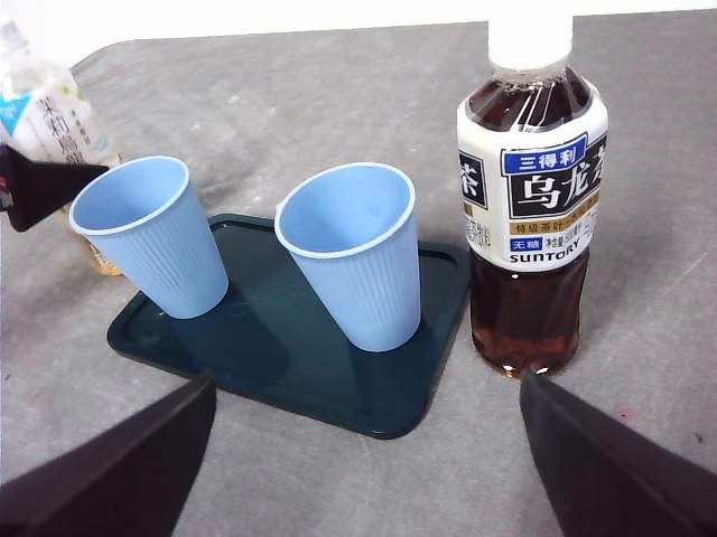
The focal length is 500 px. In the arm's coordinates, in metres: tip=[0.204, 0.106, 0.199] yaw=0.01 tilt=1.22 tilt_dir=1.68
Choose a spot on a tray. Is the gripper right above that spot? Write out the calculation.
Tray: pixel (280, 369)
Going straight down, the gripper lands: below the picture
Offset right in the picture: about -0.105 m
Offset up in the picture: about 0.140 m
Picture right, in the arm's axes = (cos(yaw), sin(yaw)) = (cos(0.01), sin(0.01)) = (1.000, 0.010)
Picture up, in the arm's axes = (-sin(yaw), cos(yaw)) = (-0.010, 1.000)
Move = offset right * picture right + offset up * picture up = -0.105 * (1.000, 0.010) + 0.140 * (-0.010, 1.000) = (-0.106, 0.139) m
Target = tip + move = (0.204, 0.106) + (-0.106, 0.139) = (0.098, 0.245) m
Length of the move = sqrt((-0.106)^2 + 0.139^2) = 0.175 m
Lined up (within 0.02 m)? 0.175 >= 0.02, so no
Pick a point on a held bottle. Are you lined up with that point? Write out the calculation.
Held bottle: pixel (45, 106)
Going straight down, the gripper lands: below the picture
Offset right in the picture: about -0.227 m
Offset up in the picture: about 0.261 m
Picture right, in the arm's axes = (cos(yaw), sin(yaw)) = (cos(0.01), sin(0.01)) = (1.000, 0.010)
Picture up, in the arm's axes = (-sin(yaw), cos(yaw)) = (-0.010, 1.000)
Move = offset right * picture right + offset up * picture up = -0.227 * (1.000, 0.010) + 0.261 * (-0.010, 1.000) = (-0.230, 0.259) m
Target = tip + move = (0.204, 0.106) + (-0.230, 0.259) = (-0.026, 0.365) m
Length of the move = sqrt((-0.230)^2 + 0.259^2) = 0.346 m
Lined up (within 0.02 m)? 0.346 >= 0.02, so no
